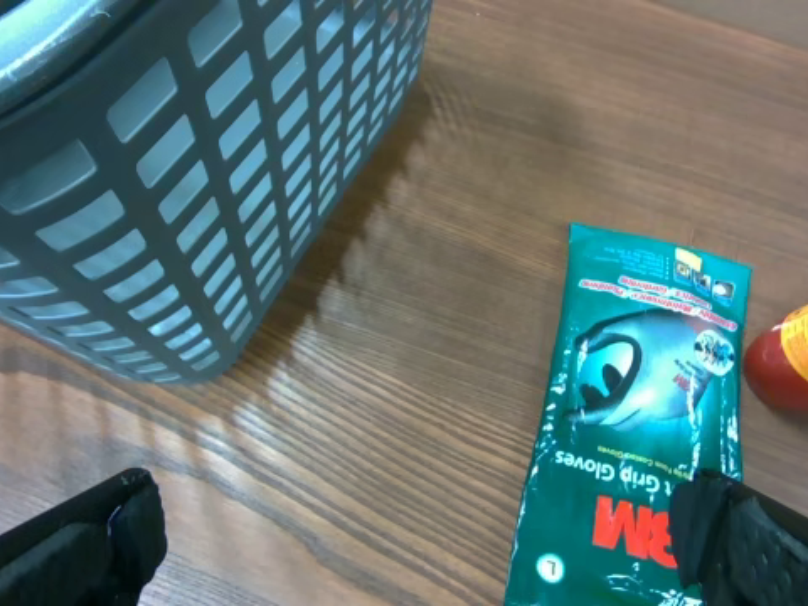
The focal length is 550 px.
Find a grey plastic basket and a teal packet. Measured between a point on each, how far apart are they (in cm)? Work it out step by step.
Grey plastic basket: at (115, 191), depth ≈ 16.7 cm
Teal packet: at (638, 419), depth ≈ 35.5 cm
Gap in the image plane ≈ 25.9 cm
Depth gap = 35.5 - 16.7 = 18.8 cm
Distance = √(gap in the image plane² + depth gap²) = √(25.9² + 18.8²) = 32.0 cm
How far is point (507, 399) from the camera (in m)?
0.374
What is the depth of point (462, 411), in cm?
36.8
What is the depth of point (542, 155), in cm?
47.5
